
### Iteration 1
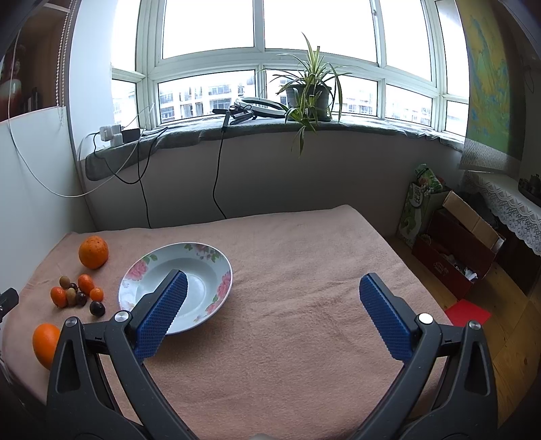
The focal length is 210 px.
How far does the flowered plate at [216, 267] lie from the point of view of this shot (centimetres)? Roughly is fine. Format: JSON {"result_cm": 29}
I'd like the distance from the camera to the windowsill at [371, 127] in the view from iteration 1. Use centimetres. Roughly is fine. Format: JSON {"result_cm": 55}
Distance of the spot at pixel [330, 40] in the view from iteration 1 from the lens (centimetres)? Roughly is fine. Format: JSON {"result_cm": 100}

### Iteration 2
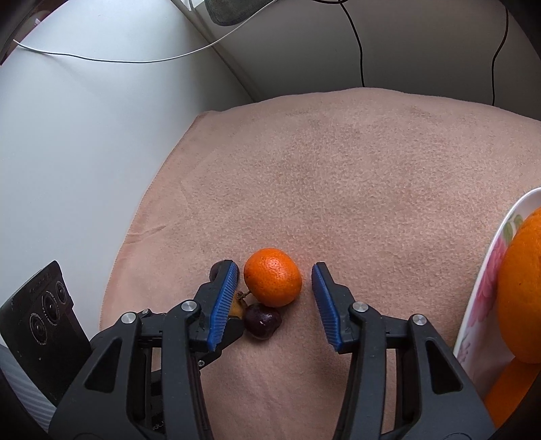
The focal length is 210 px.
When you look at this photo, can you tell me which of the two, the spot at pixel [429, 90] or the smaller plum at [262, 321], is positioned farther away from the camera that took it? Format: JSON {"result": "spot at pixel [429, 90]"}
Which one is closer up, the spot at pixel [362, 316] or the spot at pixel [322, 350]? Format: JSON {"result": "spot at pixel [362, 316]"}
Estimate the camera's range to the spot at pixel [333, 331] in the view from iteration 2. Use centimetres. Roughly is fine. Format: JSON {"result_cm": 7}
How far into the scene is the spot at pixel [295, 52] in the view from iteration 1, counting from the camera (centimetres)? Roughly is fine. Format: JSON {"result_cm": 101}
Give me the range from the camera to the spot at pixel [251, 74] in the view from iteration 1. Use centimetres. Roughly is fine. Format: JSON {"result_cm": 107}
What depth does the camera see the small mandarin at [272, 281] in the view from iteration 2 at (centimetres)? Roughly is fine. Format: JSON {"result_cm": 11}
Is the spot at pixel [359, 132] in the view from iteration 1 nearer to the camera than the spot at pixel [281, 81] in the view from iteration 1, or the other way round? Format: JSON {"result": "spot at pixel [359, 132] in the view from iteration 1"}
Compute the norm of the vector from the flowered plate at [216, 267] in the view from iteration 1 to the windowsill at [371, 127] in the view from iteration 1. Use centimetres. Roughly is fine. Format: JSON {"result_cm": 58}
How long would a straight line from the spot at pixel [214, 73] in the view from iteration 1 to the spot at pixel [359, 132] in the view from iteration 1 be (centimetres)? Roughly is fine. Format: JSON {"result_cm": 99}
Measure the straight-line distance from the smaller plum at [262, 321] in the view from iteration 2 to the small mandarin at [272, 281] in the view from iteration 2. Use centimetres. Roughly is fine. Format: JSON {"result_cm": 3}
